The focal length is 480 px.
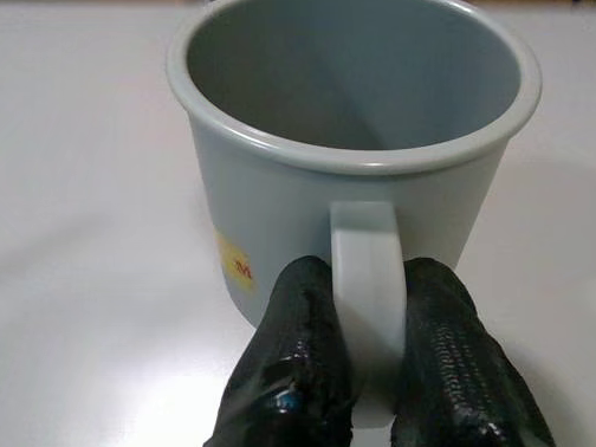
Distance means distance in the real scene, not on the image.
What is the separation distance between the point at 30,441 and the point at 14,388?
0.070 ft

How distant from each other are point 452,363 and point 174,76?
81mm

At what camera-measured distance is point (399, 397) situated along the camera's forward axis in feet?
0.234

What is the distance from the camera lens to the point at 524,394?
5.9cm

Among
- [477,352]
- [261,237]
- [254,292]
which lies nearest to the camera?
[477,352]

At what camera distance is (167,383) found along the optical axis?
163mm

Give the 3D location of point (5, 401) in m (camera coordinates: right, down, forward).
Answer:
(-0.097, 0.060, 0.164)

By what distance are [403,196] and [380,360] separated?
0.100ft

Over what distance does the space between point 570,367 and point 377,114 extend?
4.35 inches

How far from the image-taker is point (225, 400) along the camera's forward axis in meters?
0.065

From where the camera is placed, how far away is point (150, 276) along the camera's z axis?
0.193 metres

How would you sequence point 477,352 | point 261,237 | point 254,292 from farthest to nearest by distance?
1. point 254,292
2. point 261,237
3. point 477,352

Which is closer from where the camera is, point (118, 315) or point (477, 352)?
point (477, 352)

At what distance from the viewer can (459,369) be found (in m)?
0.059

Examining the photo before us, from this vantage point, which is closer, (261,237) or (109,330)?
(261,237)

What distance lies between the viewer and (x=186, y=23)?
11.8 cm

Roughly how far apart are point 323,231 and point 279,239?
1.2cm

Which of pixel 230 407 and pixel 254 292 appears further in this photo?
pixel 254 292

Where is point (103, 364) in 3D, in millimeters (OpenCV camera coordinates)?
(-68, 50, 170)

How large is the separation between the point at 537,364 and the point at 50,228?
205 millimetres

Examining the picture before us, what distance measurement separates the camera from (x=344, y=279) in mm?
76

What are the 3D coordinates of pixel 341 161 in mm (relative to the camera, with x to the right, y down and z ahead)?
(7, -10, 79)

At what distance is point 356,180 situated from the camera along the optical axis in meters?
0.083
